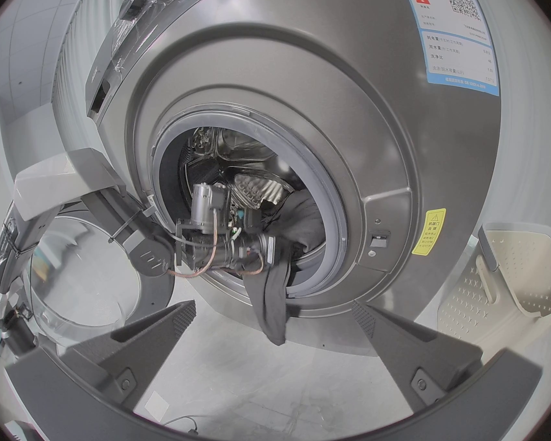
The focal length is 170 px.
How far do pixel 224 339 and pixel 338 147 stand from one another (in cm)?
67.6

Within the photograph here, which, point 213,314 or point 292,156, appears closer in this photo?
point 292,156

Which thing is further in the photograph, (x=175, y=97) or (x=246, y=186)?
(x=246, y=186)

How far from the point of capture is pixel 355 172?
12.9 cm

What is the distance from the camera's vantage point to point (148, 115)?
16.8cm

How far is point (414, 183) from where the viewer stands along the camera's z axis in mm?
108

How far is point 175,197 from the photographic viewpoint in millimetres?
289

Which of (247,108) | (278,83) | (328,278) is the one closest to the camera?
(278,83)

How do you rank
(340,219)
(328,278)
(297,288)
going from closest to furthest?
(340,219) < (328,278) < (297,288)

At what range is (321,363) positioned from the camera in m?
0.398

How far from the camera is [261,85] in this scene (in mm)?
113

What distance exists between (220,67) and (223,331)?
0.722m

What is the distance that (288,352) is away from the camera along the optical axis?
0.451m

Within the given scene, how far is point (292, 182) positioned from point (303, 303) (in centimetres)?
31.7

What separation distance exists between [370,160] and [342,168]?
2.4cm

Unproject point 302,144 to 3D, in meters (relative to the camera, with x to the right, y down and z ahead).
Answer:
(0.023, -0.062, 0.130)

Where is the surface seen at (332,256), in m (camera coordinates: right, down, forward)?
(0.066, 0.042, 0.188)

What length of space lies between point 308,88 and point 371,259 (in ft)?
0.586

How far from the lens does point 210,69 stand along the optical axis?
0.112 metres

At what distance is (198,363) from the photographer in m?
0.449

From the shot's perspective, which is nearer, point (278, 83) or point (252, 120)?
point (278, 83)

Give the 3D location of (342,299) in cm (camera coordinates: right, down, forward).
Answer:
(10.5, 12.2, 23.7)

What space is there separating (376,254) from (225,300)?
42.9cm
